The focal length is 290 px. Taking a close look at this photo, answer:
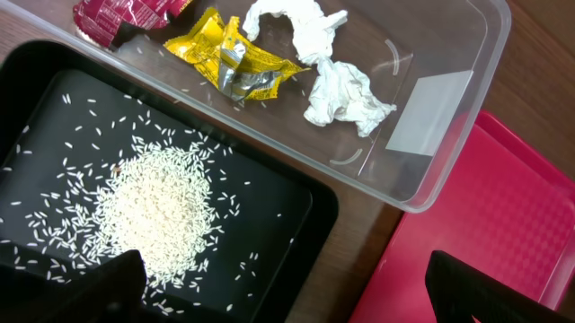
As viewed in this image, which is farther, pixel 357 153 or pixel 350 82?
pixel 357 153

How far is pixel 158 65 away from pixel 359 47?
0.195 metres

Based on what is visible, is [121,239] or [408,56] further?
[408,56]

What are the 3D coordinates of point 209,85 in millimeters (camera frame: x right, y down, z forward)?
(-70, -69, 261)

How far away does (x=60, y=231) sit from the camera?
237 millimetres

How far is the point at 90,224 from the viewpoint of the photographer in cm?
24.2

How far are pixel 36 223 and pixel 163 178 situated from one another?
4.00 inches

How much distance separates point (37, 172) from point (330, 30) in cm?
27.1

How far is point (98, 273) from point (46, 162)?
0.213m

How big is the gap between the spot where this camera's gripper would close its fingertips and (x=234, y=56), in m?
0.173

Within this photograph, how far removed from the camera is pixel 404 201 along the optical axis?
0.222m

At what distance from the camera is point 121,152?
24.4 cm

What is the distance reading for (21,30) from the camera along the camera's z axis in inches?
8.65

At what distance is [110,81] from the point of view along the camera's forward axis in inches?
9.25

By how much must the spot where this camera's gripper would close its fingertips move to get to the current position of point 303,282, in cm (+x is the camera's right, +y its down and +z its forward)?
(1.5, 7.7, 17.4)

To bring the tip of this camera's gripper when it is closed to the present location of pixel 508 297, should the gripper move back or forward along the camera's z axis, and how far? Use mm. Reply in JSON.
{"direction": "back", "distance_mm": 31}

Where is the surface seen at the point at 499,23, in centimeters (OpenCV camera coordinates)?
(17.2, -11.3, 23.4)

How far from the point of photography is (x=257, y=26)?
25.8 cm

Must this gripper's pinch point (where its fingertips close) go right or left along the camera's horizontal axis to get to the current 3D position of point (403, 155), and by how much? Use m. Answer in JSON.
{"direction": "right", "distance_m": 0.106}

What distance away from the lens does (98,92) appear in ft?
0.773

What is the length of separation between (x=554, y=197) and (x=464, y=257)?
16.8 centimetres

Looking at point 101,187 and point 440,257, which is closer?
point 440,257

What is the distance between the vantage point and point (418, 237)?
1.121ft

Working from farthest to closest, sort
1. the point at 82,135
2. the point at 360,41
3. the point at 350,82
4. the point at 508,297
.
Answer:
the point at 360,41 → the point at 350,82 → the point at 82,135 → the point at 508,297

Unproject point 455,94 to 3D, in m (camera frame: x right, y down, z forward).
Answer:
(0.141, -0.058, 0.246)

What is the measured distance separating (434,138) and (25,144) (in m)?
0.327

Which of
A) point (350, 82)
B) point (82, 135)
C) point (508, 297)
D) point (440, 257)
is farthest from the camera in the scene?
point (350, 82)
